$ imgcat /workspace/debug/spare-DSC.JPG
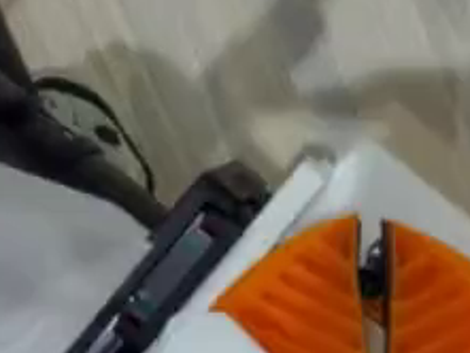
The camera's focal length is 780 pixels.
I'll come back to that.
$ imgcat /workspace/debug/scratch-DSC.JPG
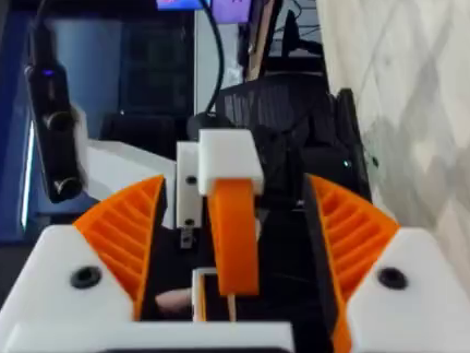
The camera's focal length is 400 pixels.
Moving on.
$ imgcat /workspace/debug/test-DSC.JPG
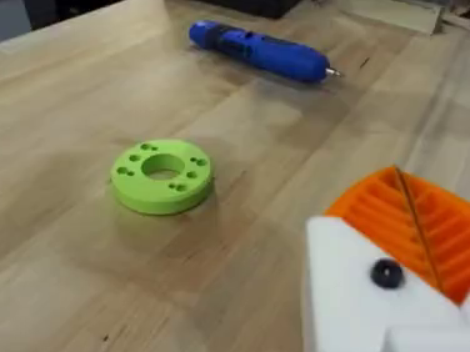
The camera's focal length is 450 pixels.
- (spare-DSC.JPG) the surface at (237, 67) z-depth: 15.9 inches
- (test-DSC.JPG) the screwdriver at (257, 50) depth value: 23.8 inches
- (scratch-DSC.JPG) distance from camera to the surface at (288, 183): 16.7 inches
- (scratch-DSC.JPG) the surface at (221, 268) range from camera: 8.1 inches
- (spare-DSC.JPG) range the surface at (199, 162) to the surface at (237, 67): 2.1 inches
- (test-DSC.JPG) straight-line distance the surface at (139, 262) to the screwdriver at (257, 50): 13.8 inches
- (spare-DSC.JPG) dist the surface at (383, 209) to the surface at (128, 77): 9.1 inches
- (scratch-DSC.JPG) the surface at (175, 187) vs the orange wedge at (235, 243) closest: the orange wedge at (235, 243)
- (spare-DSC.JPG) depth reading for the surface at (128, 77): 16.4 inches
